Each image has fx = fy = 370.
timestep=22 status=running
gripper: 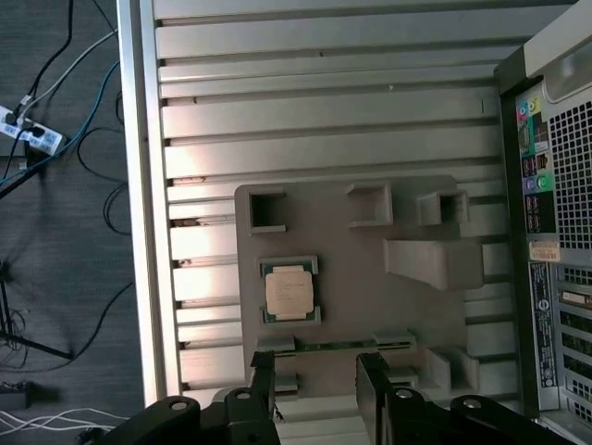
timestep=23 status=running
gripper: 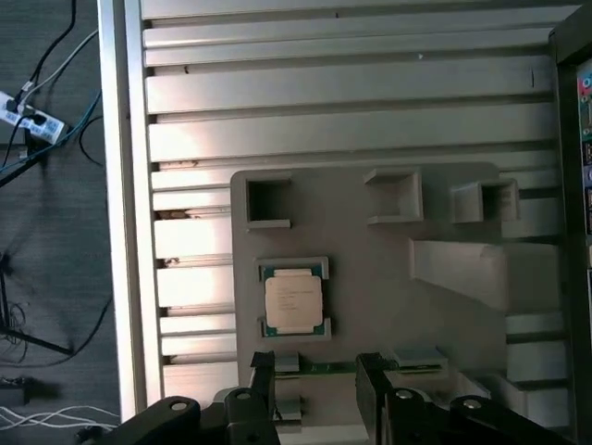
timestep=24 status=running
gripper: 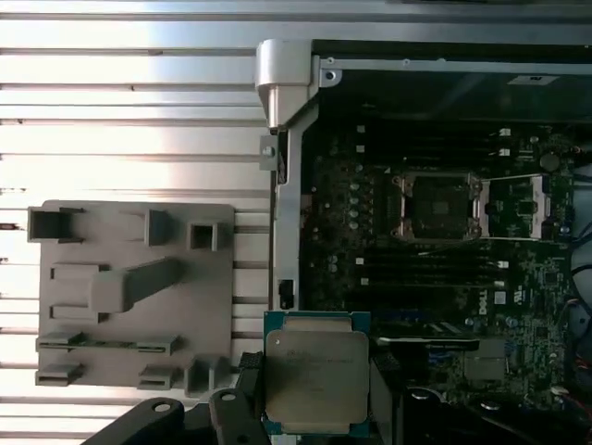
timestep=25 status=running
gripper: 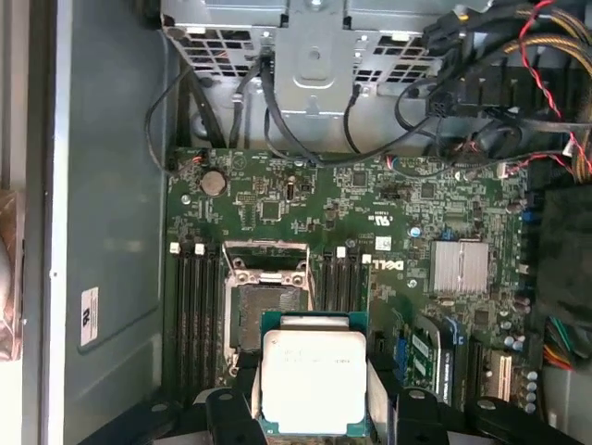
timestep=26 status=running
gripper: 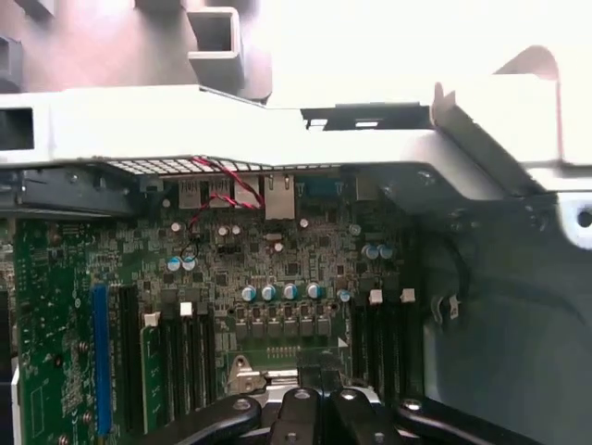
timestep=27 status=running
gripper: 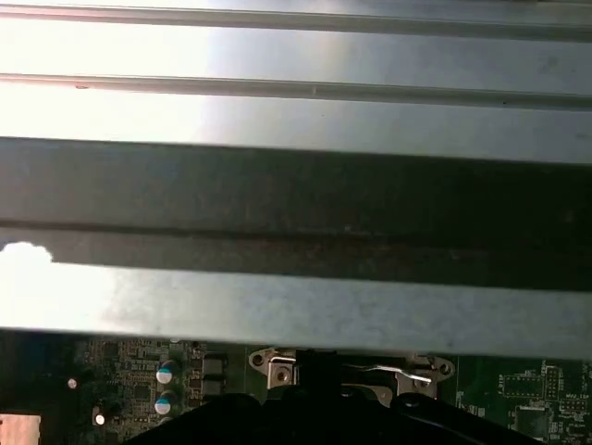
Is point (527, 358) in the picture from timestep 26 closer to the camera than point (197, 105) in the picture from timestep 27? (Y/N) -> Y.
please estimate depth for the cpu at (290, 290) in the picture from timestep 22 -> 33.6 cm.
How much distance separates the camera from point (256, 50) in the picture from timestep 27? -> 20.4 cm.
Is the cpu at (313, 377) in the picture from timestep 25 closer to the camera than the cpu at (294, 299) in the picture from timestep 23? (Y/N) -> Y.
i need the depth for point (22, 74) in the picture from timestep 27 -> 20.4 cm.
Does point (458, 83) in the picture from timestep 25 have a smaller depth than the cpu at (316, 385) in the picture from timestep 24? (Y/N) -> N.
